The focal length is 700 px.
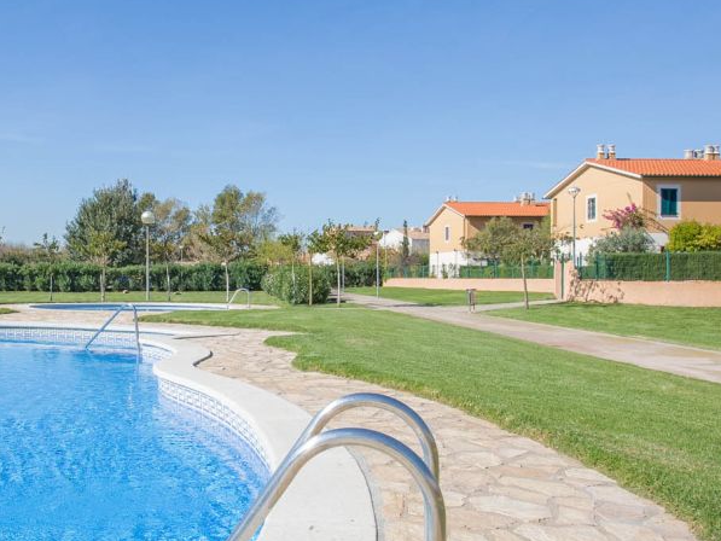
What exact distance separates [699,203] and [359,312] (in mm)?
27478

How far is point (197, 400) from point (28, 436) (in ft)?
7.19

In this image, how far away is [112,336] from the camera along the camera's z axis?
51.6 feet

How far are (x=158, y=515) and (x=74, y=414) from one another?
3.96 metres

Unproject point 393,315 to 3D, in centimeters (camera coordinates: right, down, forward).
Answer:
(74, 131, 2074)

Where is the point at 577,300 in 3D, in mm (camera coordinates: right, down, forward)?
(7409, 1063, 27575)

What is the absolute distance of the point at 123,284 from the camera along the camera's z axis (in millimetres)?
38770

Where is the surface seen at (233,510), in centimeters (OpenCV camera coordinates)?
(-109, 203, 583)

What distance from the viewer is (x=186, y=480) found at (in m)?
6.55

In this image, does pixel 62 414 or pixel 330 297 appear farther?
pixel 330 297

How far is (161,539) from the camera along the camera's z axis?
5.15 m

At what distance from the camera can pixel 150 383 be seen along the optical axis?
11.3m

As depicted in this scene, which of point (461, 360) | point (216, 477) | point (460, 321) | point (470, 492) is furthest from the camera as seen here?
point (460, 321)

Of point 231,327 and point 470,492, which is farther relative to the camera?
point 231,327

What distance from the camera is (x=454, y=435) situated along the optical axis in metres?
6.36

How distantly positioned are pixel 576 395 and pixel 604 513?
12.3 feet

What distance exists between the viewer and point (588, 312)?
23028 mm

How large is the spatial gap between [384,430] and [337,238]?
83.4ft

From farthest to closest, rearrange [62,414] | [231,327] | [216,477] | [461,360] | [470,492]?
[231,327] > [461,360] > [62,414] > [216,477] > [470,492]

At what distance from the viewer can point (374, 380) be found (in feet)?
29.3

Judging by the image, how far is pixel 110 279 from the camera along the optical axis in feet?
127

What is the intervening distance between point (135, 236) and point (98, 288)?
14.5 m

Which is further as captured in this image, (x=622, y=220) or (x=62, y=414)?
(x=622, y=220)
